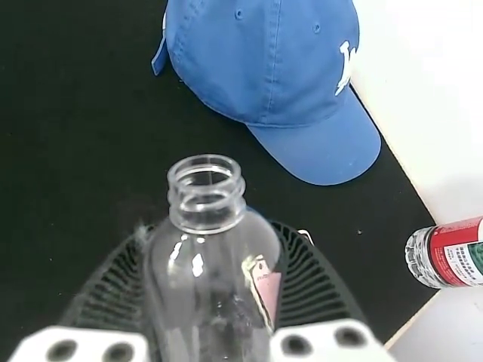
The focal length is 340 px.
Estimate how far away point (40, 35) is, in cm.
28.8
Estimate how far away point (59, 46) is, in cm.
29.1
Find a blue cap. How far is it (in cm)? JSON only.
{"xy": [271, 75], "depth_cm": 27.6}
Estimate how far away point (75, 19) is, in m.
0.302
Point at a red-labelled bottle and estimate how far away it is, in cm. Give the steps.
Pixel: (444, 253)
Edges: (442, 224), (447, 287)
Span in pixels = √((447 - 442)² + (287 - 224)²) = 63 px
Physical span ≈ 5.7 cm
Distance from the camera = focal length · physical span / span in pixels = 340 · 5.7 / 63 = 30.8 cm
